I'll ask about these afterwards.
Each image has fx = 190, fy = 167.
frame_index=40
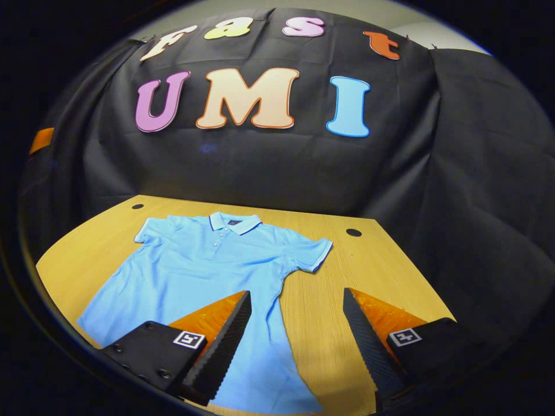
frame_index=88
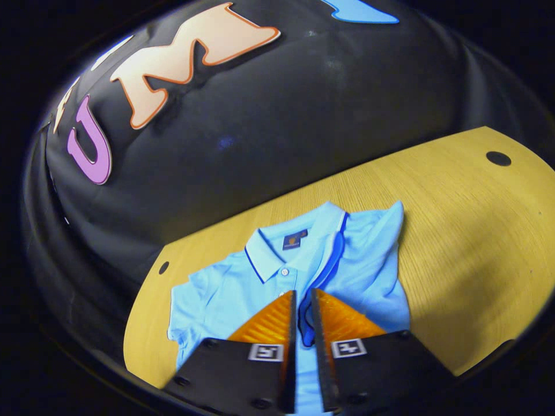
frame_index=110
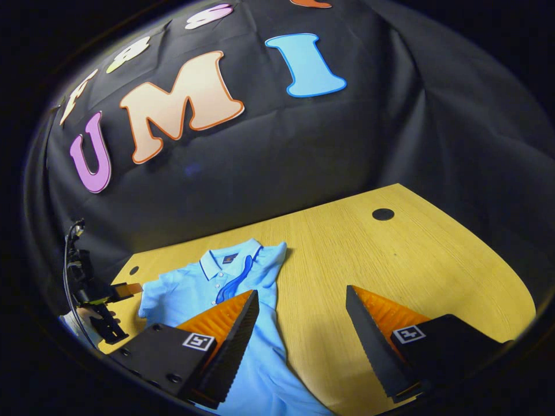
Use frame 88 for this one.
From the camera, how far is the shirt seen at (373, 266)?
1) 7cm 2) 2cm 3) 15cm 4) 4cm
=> 3
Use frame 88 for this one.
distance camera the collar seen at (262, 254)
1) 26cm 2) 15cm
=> 1
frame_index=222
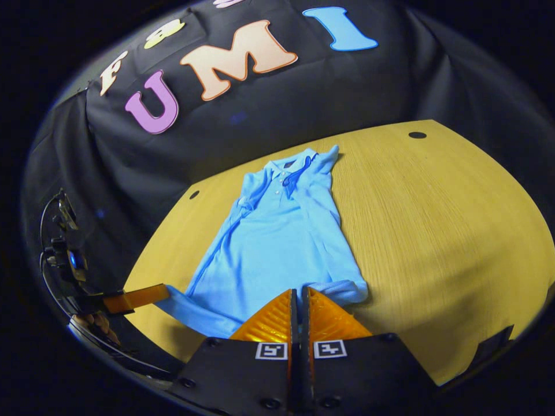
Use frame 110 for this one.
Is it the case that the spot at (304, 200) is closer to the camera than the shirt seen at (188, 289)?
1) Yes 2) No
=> 2
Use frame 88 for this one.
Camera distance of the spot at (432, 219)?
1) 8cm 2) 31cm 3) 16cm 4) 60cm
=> 3
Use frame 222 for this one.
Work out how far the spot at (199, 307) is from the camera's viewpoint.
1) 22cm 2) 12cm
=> 1
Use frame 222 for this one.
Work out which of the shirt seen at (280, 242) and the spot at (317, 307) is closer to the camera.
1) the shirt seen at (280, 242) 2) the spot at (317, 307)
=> 2
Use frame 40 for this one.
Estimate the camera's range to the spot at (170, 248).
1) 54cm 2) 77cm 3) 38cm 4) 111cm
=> 3
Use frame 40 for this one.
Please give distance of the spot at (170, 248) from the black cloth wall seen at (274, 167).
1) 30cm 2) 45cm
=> 2
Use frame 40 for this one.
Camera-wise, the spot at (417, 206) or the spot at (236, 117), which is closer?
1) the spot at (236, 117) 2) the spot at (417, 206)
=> 1
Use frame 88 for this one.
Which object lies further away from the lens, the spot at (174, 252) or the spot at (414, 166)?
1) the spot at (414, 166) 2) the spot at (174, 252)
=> 2
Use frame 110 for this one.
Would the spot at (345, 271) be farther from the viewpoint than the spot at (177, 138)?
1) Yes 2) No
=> 2
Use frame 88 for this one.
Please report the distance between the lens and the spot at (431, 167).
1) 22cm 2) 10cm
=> 1
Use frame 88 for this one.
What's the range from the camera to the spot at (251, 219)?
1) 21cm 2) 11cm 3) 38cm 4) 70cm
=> 3
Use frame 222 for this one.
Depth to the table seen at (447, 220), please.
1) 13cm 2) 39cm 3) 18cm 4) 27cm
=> 3
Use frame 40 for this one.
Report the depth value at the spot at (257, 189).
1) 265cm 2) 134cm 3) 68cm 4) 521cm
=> 3
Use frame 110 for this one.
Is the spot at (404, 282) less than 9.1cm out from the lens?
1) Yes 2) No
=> 2
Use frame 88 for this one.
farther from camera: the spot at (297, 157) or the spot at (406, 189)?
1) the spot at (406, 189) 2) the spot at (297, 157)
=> 2
